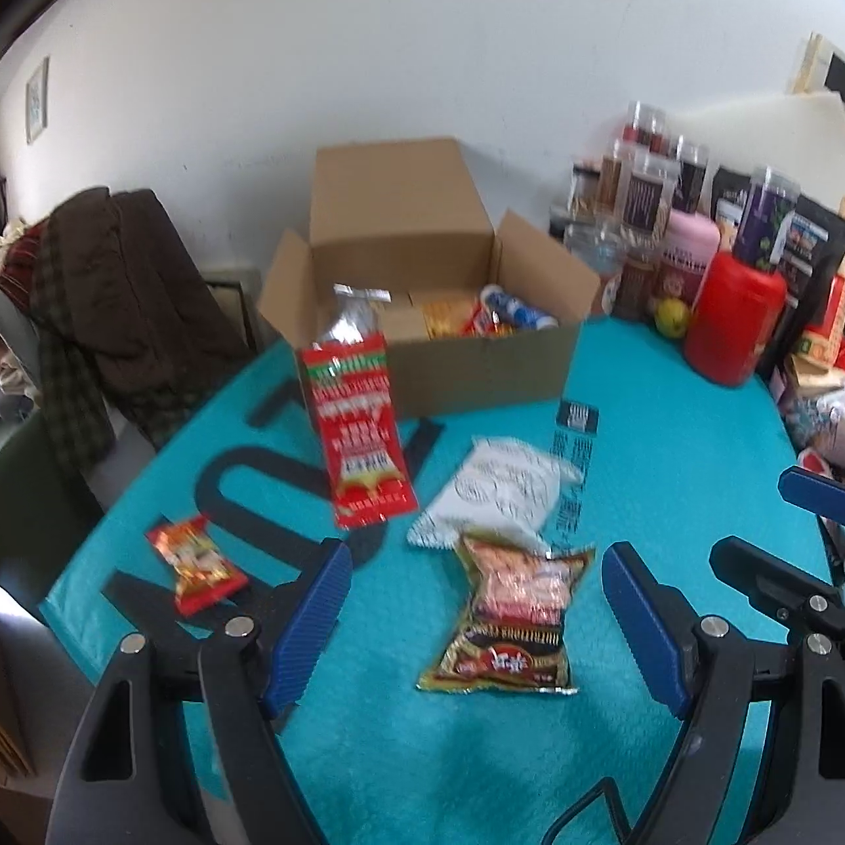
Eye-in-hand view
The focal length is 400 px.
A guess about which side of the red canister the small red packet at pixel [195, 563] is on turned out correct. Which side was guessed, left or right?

Left

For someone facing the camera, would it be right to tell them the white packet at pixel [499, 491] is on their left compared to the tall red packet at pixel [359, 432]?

Yes

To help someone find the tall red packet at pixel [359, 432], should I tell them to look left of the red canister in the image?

Yes

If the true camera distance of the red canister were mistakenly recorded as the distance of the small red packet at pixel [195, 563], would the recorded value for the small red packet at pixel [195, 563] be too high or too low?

Too high

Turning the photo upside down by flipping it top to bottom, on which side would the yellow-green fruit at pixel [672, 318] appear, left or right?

Right

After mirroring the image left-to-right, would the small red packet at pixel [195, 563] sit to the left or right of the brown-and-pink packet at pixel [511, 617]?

Right

